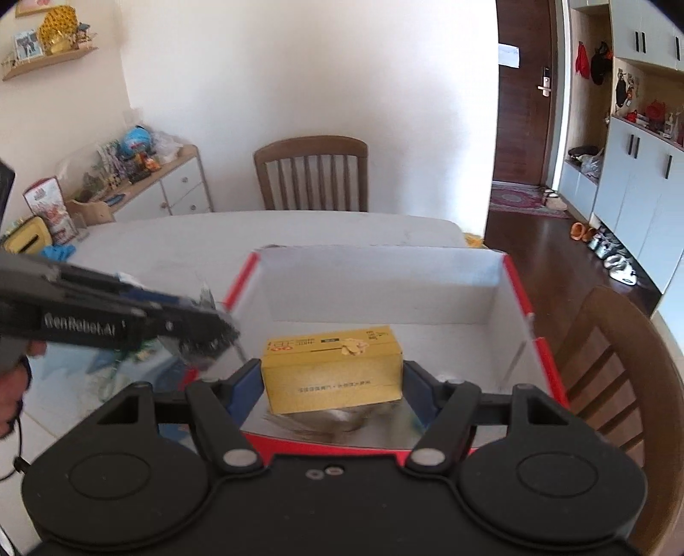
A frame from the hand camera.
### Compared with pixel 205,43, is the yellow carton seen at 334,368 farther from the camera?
No

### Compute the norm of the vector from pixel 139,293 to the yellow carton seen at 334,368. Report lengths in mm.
The distance is about 142 millimetres.

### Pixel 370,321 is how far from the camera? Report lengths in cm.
It's roughly 39.6 centimetres from the lens.

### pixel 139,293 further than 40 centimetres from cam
No

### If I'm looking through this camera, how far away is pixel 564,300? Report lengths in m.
Maybe 1.442 metres.

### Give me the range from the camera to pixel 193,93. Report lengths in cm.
It's 110.6 centimetres away.

